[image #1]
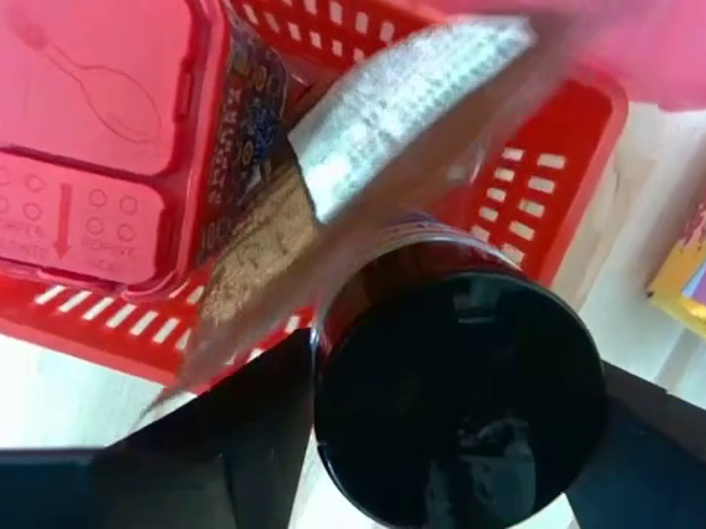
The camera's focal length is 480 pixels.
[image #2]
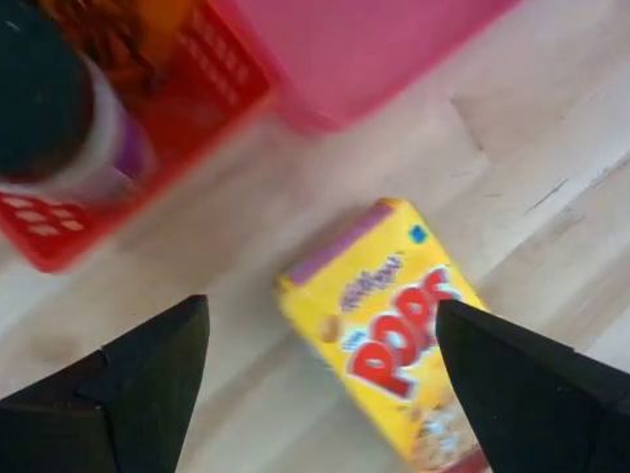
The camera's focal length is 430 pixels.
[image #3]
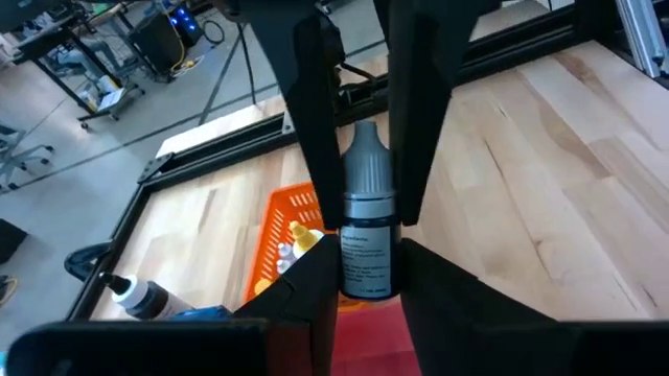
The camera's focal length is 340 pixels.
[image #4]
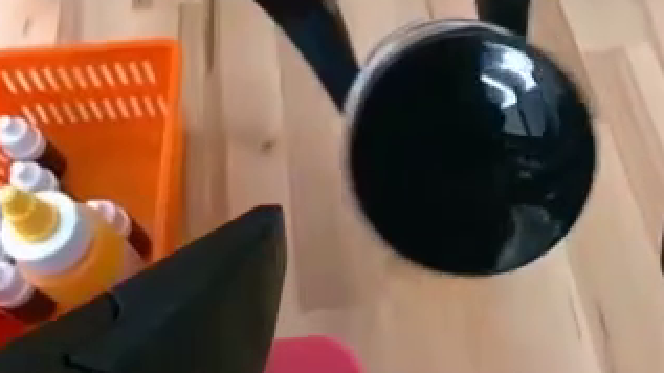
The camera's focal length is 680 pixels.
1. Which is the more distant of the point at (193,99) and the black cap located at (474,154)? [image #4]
The point at (193,99)
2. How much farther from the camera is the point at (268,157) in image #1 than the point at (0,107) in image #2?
5.0cm
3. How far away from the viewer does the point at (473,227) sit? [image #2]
24.2cm
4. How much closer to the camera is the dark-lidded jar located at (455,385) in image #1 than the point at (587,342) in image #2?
18.8cm
